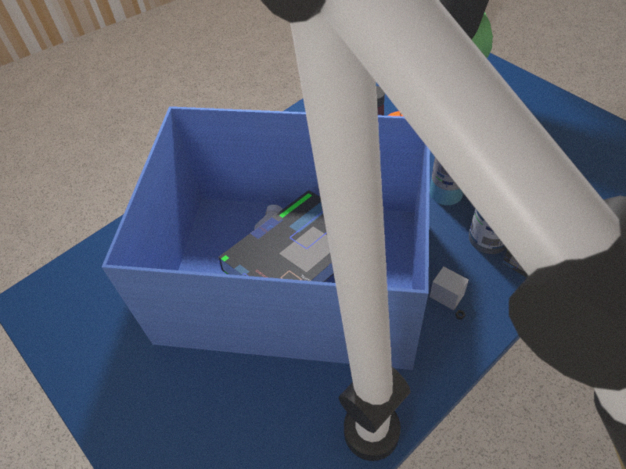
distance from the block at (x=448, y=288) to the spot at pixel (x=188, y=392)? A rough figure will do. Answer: 42 cm
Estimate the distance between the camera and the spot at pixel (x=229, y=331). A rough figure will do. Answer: 80 cm
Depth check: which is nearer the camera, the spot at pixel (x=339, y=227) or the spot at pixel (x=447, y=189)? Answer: The spot at pixel (x=339, y=227)
